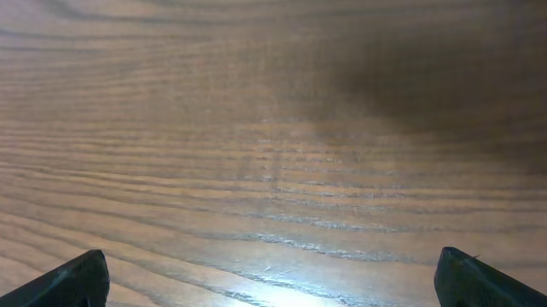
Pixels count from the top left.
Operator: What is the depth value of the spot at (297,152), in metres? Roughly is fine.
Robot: 0.21 metres
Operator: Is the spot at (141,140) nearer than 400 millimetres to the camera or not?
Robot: Yes
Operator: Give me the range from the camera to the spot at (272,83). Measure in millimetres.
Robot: 221 millimetres
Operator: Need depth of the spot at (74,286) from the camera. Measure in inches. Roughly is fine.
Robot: 3 inches
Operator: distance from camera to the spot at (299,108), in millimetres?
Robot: 214 millimetres
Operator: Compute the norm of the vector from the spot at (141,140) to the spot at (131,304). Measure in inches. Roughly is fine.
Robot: 5 inches
